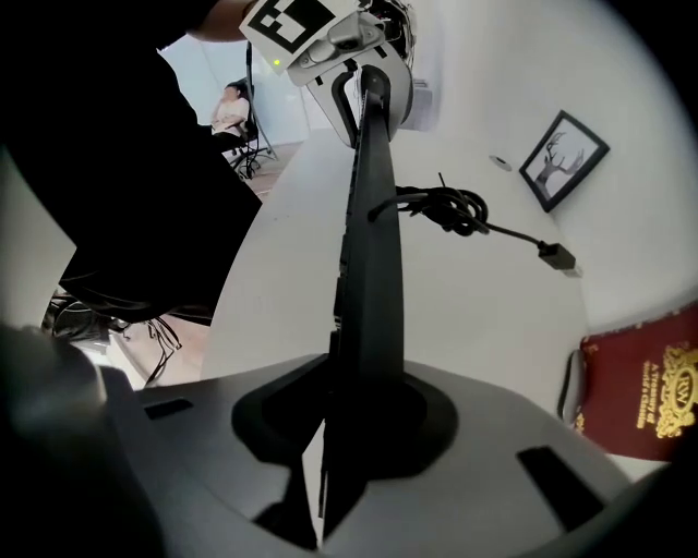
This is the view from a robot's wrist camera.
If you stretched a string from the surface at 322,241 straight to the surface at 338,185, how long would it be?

about 11.8 centimeters

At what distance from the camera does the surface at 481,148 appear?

about 31.4 centimeters

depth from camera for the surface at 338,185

about 25.9 centimeters

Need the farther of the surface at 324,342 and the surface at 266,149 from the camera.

the surface at 266,149

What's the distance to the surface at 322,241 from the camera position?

about 21.3 centimeters

